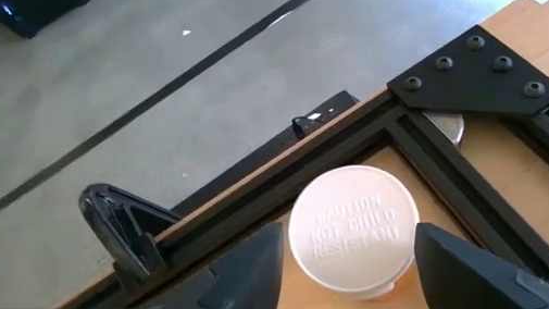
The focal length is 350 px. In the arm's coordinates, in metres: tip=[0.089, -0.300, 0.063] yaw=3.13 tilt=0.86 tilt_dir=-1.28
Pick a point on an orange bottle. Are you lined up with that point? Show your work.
Orange bottle: at (354, 232)
Spot straight below the gripper: (359, 240)
Offset right in the picture ≈ -0.002 m
Offset up in the picture ≈ 0.003 m
Picture right, in the arm's axes = (cos(yaw), sin(yaw)) = (cos(3.13), sin(3.13)) = (-1.000, 0.012)
Picture up, in the arm's axes = (-sin(yaw), cos(yaw)) = (-0.012, -1.000)
Move = offset right × picture right + offset up × picture up = -0.002 × (-1.000, 0.012) + 0.003 × (-0.012, -1.000) = (0.002, -0.003) m
Goal = tip + move = (0.089, -0.300) + (0.002, -0.003) = (0.091, -0.303) m
Length of the move = √(0.002² + (-0.003)²) = 0.004 m
Lined up (within 0.02 m)? 0.004 < 0.02, so yes
